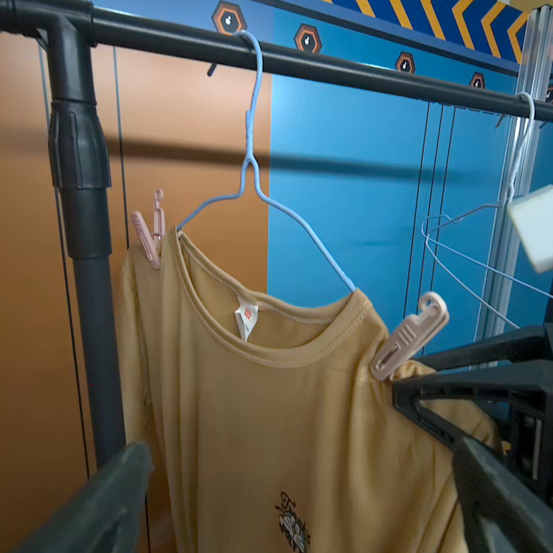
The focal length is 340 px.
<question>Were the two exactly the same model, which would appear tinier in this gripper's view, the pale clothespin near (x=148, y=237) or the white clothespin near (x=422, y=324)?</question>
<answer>the pale clothespin</answer>
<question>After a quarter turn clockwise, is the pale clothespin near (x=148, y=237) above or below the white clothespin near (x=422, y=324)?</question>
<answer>above</answer>
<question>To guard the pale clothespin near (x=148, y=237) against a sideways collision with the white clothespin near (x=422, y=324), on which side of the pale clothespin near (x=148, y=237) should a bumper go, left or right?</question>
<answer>right</answer>
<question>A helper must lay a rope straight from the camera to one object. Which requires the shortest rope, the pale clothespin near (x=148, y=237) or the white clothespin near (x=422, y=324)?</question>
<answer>the white clothespin</answer>
